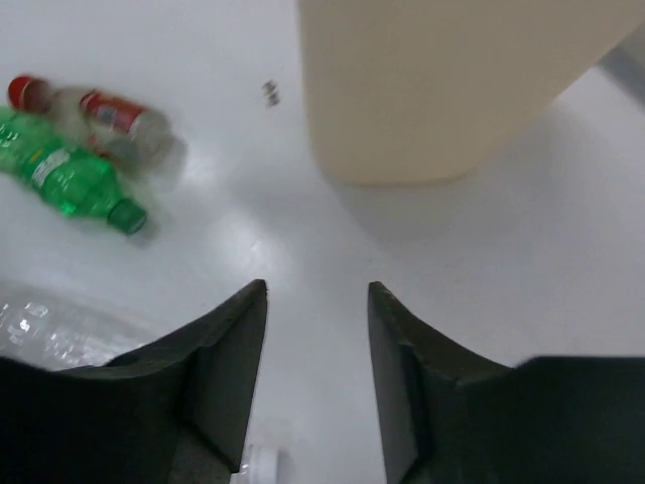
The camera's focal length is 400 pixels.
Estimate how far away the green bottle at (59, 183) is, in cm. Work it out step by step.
Real size: about 5.4 cm
Edge pixels: (47, 202), (83, 149)
Size in pixels = sqrt((83 - 47)^2 + (202 - 149)^2) = 64 px
Depth = focal length * real size / size in pixels = 400 * 5.4 / 64 = 33.8 cm
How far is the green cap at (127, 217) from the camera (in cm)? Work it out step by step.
Real size: about 2.7 cm
Edge pixels: (119, 230), (136, 205)
Size in pixels = sqrt((136 - 119)^2 + (230 - 205)^2) = 30 px
Depth = focal length * real size / size in pixels = 400 * 2.7 / 30 = 36.0 cm
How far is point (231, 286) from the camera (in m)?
0.37
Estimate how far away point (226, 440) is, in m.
0.10
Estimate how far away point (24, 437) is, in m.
0.04
